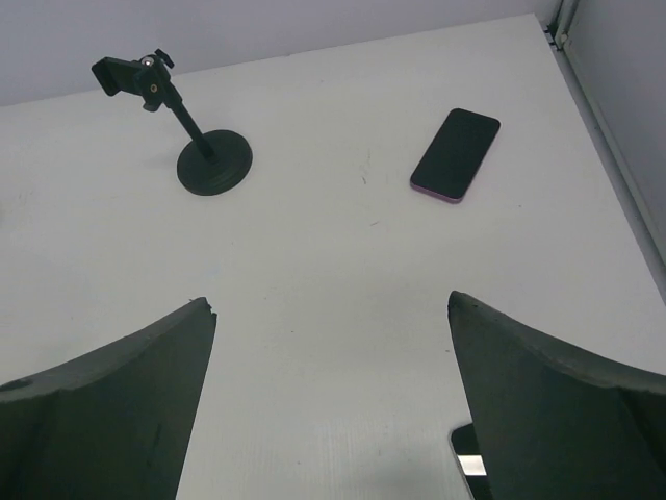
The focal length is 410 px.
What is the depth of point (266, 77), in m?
0.653
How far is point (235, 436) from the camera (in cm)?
41.1
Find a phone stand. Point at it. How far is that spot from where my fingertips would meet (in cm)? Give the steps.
Where the fingertips would meet: at (330, 303), depth ≈ 14.9 cm
Phone stand: at (215, 160), depth ≈ 56.6 cm
Ahead = object depth - fingertip depth = 56.6 - 14.9 = 41.7 cm
Right of the fingertips ≈ -16.4 cm
Down from the fingertips ≈ -14.9 cm
Straight-line distance = √(ahead² + right² + down²) = √(41.7² + (-16.4)² + (-14.9)²) = 47.2 cm
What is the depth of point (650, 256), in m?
0.440
